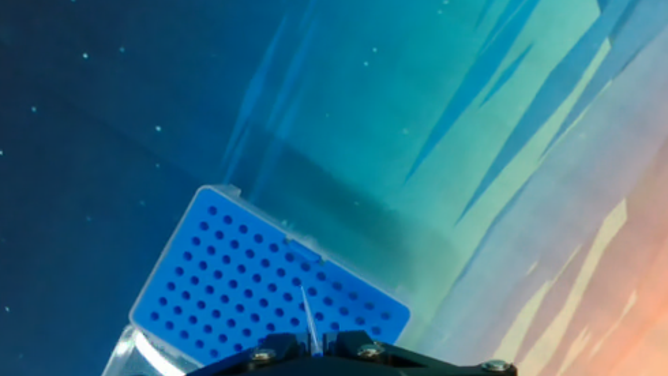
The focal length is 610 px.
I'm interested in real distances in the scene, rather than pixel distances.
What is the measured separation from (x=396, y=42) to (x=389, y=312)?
13.7 cm

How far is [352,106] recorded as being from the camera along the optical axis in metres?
0.324

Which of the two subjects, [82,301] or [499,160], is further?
[82,301]

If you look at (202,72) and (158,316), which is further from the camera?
(202,72)

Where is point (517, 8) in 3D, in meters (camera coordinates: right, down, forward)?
(0.092, -0.090, 0.310)

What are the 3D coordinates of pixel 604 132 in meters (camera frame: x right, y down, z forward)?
(0.133, -0.027, 0.307)

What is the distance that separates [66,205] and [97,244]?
0.029m

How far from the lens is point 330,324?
11.79 inches

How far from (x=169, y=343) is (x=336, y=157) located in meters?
0.128

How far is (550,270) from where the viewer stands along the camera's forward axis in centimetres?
31.5

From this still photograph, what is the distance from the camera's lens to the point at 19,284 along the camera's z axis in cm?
36.0

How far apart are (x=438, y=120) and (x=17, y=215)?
247 mm

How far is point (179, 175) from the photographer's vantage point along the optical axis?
1.119ft

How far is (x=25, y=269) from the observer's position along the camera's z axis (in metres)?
0.359

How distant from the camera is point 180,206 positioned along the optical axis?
1.123 feet

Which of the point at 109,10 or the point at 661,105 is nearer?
the point at 661,105

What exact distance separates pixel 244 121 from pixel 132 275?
0.109 metres

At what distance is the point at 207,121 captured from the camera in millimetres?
337

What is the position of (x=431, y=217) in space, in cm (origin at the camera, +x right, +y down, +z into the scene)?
(5.1, 1.5, 32.2)

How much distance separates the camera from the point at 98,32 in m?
0.343

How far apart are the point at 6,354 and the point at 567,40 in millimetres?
359
